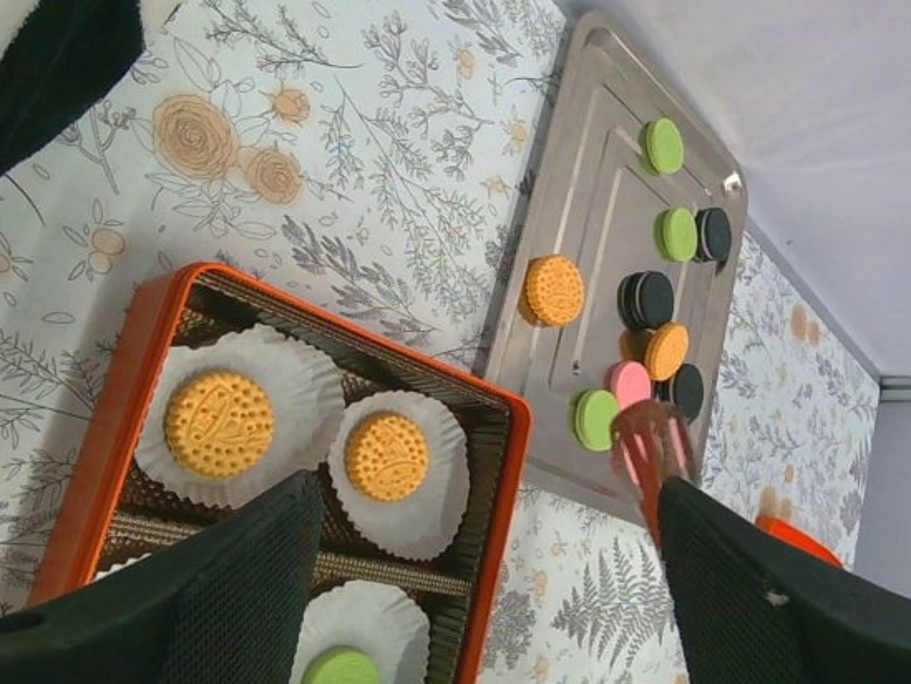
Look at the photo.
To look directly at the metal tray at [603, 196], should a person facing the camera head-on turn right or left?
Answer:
left
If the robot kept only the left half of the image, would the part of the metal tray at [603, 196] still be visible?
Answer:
no
